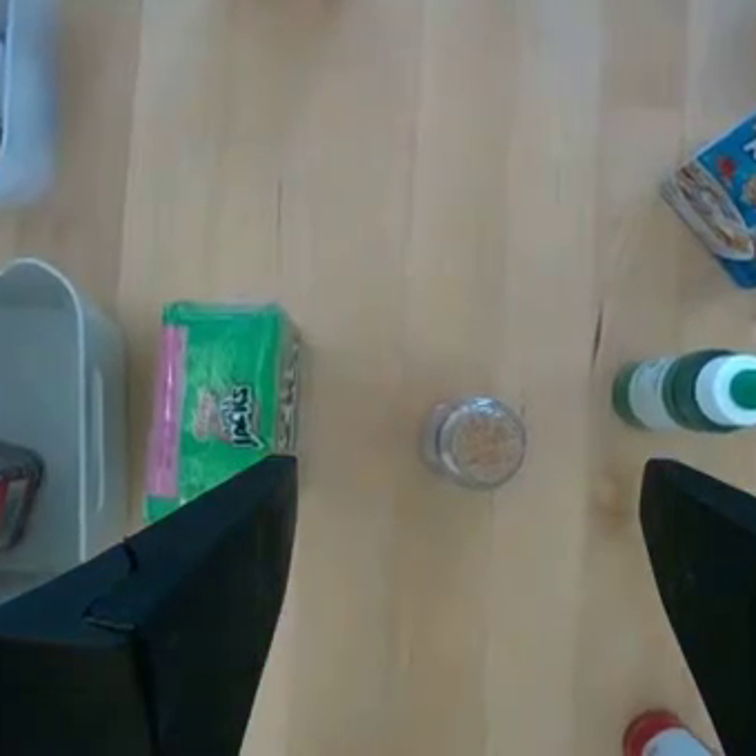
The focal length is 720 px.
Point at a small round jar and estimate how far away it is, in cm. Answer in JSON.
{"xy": [476, 439], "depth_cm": 30.0}
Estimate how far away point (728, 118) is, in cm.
38.2
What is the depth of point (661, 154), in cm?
37.7
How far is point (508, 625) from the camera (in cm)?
35.4
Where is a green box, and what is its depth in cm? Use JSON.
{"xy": [221, 403], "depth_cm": 22.4}
